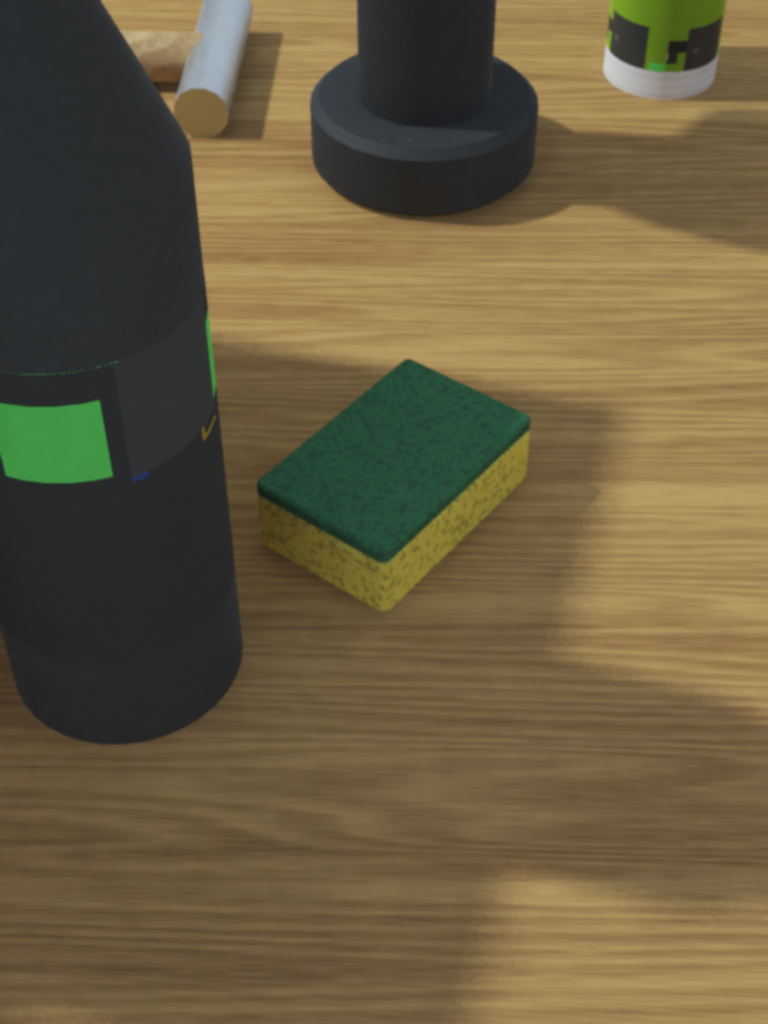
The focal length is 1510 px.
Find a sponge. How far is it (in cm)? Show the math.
Position in the image: (393, 482)
Endpoints: (302, 566), (480, 392)
Span in the image = sqrt((480 - 302)**2 + (566 - 392)**2) = 249 px
Actual span ~ 9.2 cm
Distance = focal length * actual span / span in the image = 1510 * 9.2 / 249 = 55.8 cm
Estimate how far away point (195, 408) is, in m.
0.408
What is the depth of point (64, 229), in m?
0.346
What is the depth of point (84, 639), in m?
0.441
